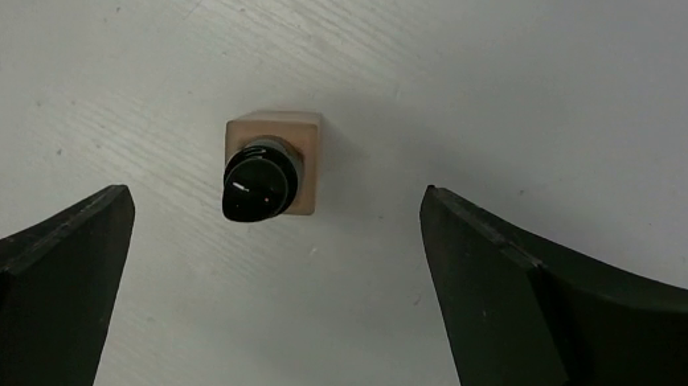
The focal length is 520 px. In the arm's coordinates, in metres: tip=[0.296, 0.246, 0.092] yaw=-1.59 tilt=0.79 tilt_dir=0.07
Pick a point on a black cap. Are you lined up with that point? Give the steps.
Black cap: at (273, 167)
Where the gripper would land if it went straight down: (273, 197)
Gap right in the picture ≈ 0.001 m
Gap up in the picture ≈ 0.009 m
Picture right, in the arm's axes = (cos(yaw), sin(yaw)) = (cos(-1.59), sin(-1.59)) = (-0.019, -1.000)
Picture up, in the arm's axes = (-sin(yaw), cos(yaw)) = (1.000, -0.019)
Move = gap right × picture right + gap up × picture up = 0.001 × (-0.019, -1.000) + 0.009 × (1.000, -0.019) = (0.009, -0.001) m
Goal = tip + move = (0.296, 0.246) + (0.009, -0.001) = (0.305, 0.245) m
Length of the move = √(0.009² + (-0.001)²) = 0.009 m
Lined up (within 0.02 m)? 0.009 < 0.02, so yes
